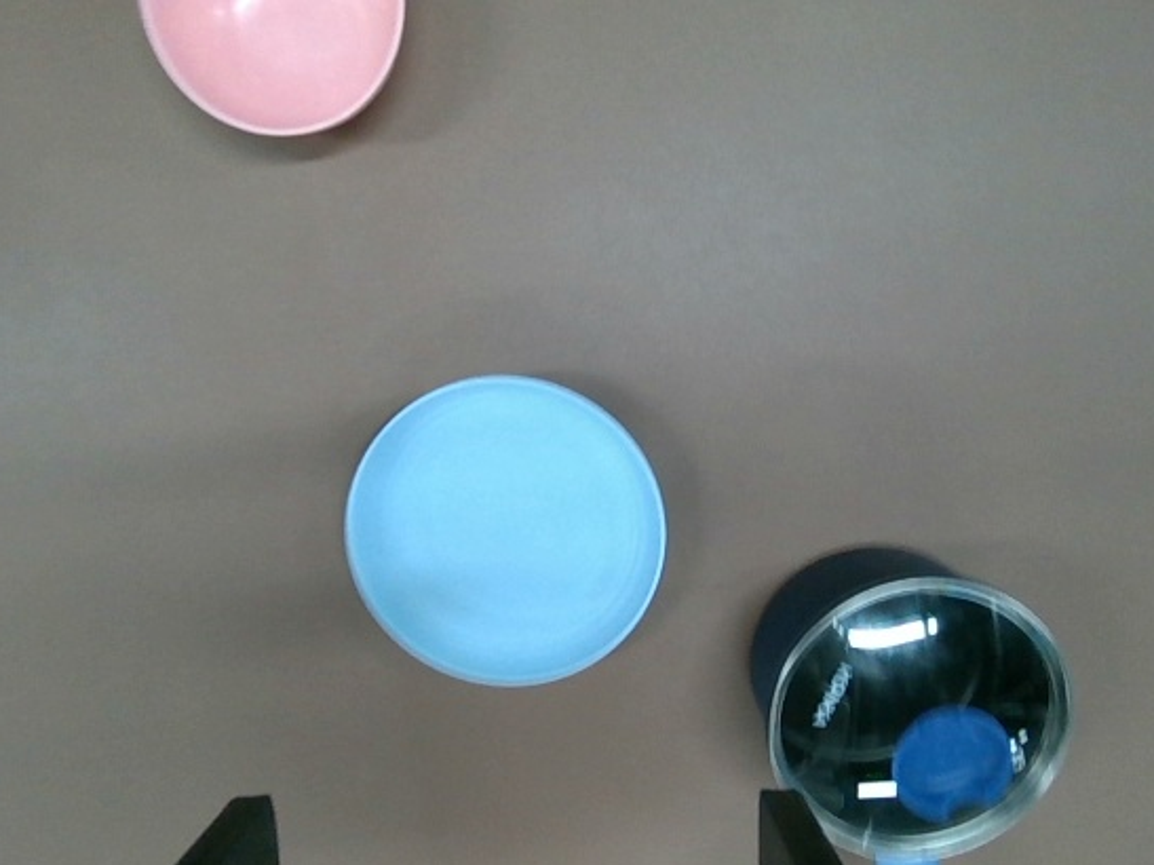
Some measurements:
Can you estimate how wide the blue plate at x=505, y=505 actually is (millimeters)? 199mm.
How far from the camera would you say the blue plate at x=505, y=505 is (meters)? 0.528m.
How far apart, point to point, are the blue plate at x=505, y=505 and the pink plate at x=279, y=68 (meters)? 0.284m.
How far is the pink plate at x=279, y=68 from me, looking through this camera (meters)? 0.456m.
